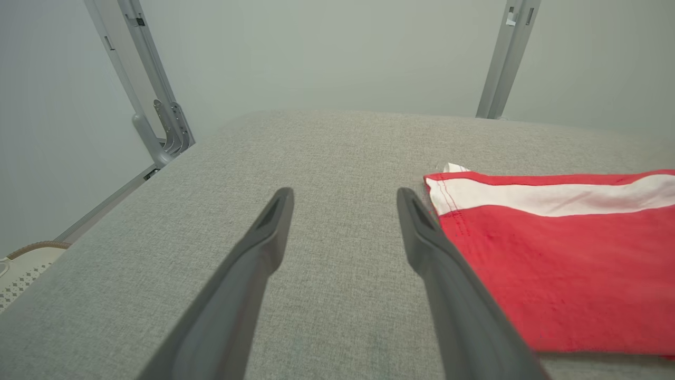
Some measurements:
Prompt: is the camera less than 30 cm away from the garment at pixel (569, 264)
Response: yes

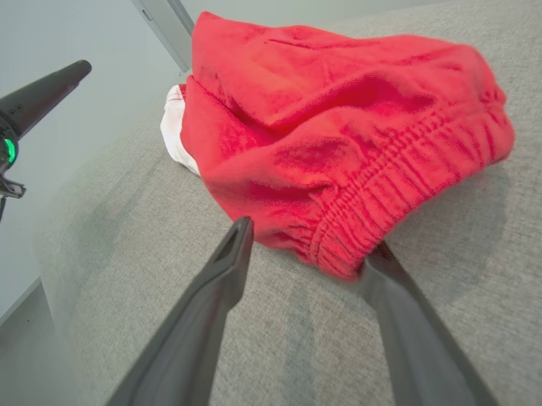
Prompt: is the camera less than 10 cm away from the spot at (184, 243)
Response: no

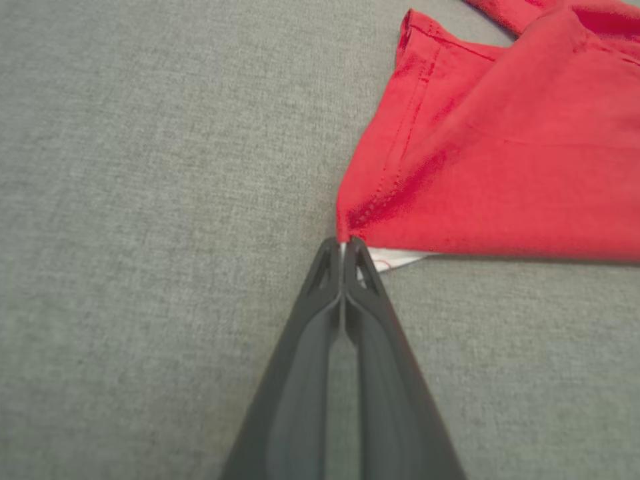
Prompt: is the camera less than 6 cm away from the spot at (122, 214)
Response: no

